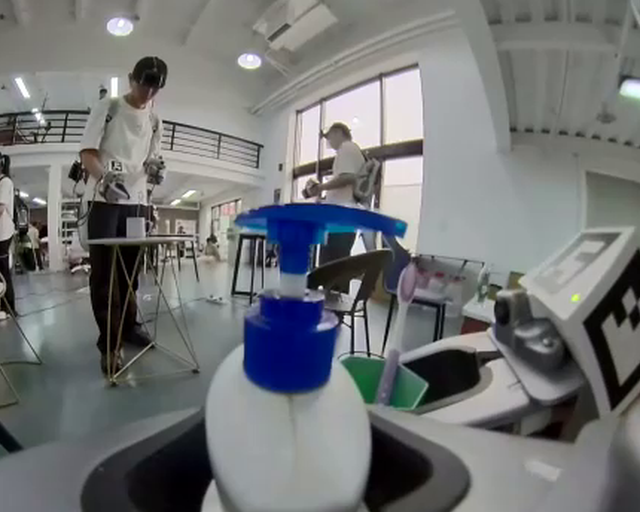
depth reading for the blue pump at 289,349 ... 0.06 metres
3D dist the blue pump at 289,349 to pixel 243,299 ... 2.43 metres
nearer to lens (pixel 243,299 / pixel 316,127) ... pixel 243,299
viewer distance to pixel 282,188 ... 5.66 metres
